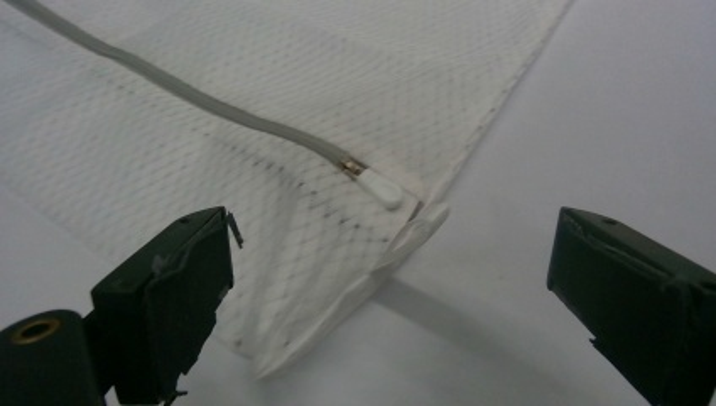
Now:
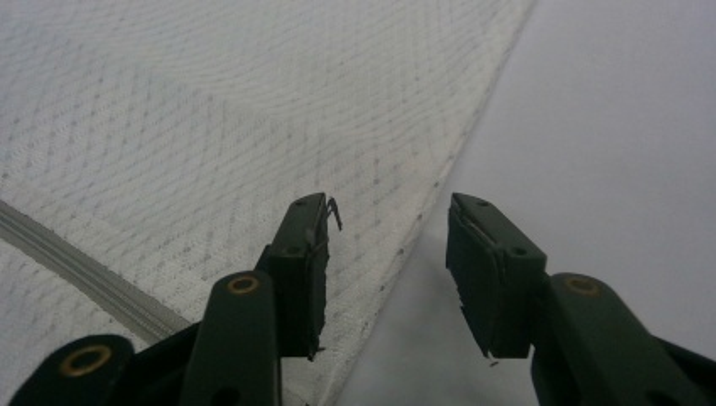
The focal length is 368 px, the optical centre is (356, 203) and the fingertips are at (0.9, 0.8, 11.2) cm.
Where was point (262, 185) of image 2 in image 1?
[379, 88]
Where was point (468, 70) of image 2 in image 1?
[528, 28]
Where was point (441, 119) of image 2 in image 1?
[508, 55]
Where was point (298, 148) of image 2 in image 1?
[406, 68]
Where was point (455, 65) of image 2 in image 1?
[517, 25]
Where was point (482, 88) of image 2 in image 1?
[538, 40]
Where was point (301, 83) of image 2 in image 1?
[404, 36]
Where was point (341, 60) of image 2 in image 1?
[433, 22]
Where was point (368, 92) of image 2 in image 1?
[453, 42]
